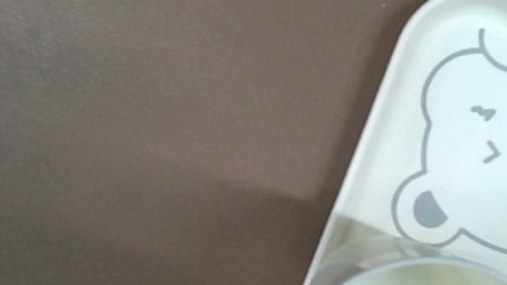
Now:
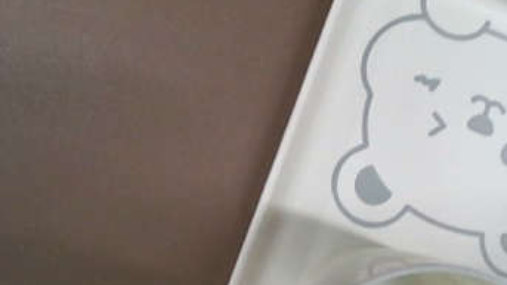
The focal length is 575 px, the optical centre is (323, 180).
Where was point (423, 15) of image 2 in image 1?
[481, 49]
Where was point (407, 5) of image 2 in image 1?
[466, 39]
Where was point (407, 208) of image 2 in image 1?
[461, 231]
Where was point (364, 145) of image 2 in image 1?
[423, 171]
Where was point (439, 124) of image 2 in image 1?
[493, 152]
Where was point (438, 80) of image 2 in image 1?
[493, 111]
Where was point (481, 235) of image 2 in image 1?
out of view
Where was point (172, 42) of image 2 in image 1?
[242, 72]
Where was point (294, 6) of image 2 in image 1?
[358, 39]
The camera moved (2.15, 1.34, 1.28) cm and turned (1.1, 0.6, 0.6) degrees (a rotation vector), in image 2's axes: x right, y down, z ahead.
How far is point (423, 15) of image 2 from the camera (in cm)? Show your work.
Match in image 1: (481, 49)
Lens distortion: small
Corrected for the turn = (481, 49) rotated by (-1.1, -0.6, -0.6) degrees = (473, 59)
Disparity in x = 473 - 423 = 50 px
Pixels from centre = 473 - 323 = 150 px
Depth = (focal length * move right - pixels from centre * move ahead) / disparity = (575 * 2.15 - 150 * 1.28) / 50 = (1236.25 - 192) / 50 = 1044.25 / 50 = 20.9 cm
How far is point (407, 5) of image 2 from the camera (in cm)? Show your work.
Match in image 1: (466, 39)
Lens distortion: small
Corrected for the turn = (466, 39) rotated by (-1.1, -0.6, -0.6) degrees = (458, 50)
Disparity in x = 458 - 407 = 51 px
Pixels from centre = 458 - 323 = 135 px
Depth = (focal length * move right - pixels from centre * move ahead) / disparity = (575 * 2.15 - 135 * 1.28) / 51 = (1236.25 - 172.8) / 51 = 1063.45 / 51 = 20.9 cm
